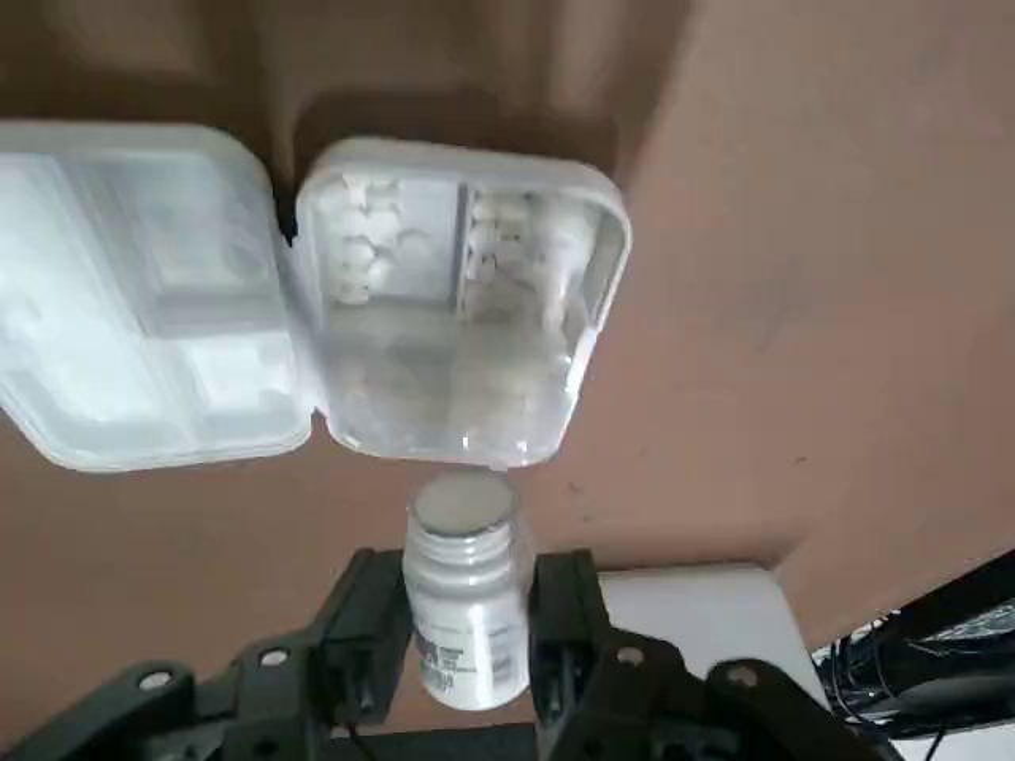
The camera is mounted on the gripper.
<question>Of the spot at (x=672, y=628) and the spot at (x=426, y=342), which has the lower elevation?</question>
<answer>the spot at (x=426, y=342)</answer>
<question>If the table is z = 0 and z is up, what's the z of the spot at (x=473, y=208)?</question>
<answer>0.015 m</answer>
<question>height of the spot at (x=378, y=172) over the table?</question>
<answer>0.018 m</answer>
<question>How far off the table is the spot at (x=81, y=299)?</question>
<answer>0.016 m</answer>
